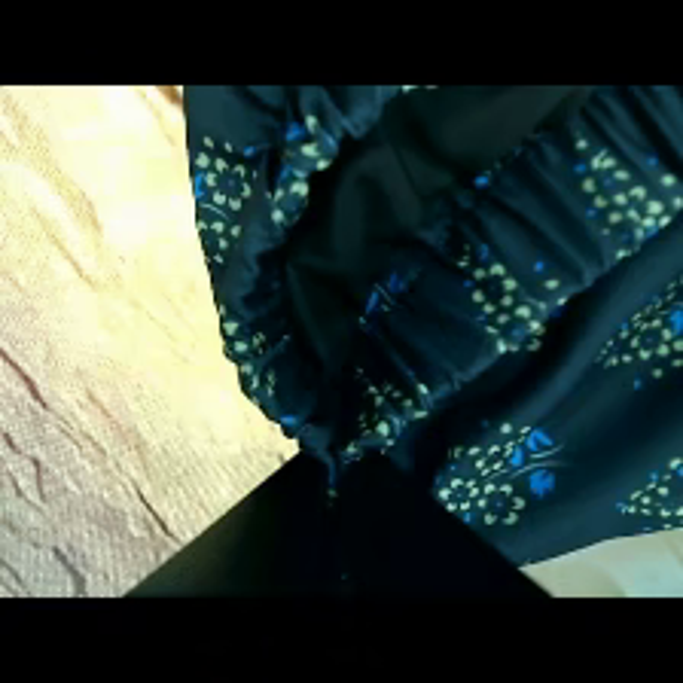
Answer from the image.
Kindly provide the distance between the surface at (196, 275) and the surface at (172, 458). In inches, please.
Roughly 1.9 inches

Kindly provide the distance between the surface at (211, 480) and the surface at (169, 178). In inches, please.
Roughly 3.0 inches

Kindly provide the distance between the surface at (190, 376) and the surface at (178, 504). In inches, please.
Roughly 1.4 inches

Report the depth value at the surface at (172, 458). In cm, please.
Roughly 18.3 centimeters

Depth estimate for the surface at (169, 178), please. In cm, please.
Roughly 15.8 centimeters

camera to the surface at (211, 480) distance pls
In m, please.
Roughly 0.186 meters

